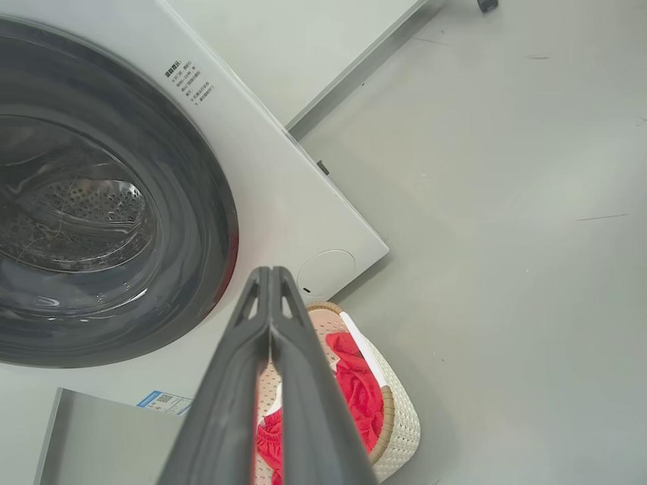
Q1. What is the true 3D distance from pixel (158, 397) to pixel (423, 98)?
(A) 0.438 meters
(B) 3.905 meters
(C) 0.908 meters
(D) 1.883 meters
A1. (C) 0.908 meters

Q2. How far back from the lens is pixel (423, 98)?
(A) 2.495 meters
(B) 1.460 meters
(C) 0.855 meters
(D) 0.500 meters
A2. (C) 0.855 meters

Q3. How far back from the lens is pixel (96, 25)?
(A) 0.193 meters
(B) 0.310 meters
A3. (B) 0.310 meters

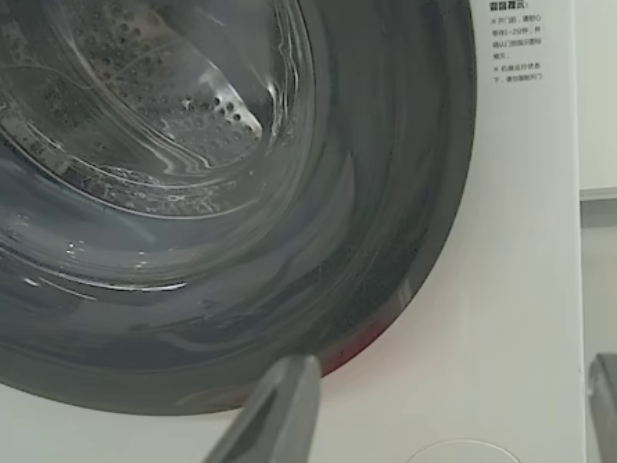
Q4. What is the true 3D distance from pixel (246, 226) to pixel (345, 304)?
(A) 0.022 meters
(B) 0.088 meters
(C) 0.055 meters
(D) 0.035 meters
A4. (B) 0.088 meters

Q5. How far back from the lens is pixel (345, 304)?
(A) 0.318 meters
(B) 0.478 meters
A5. (B) 0.478 meters

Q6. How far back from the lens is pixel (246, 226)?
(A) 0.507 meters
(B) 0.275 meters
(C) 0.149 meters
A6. (A) 0.507 meters

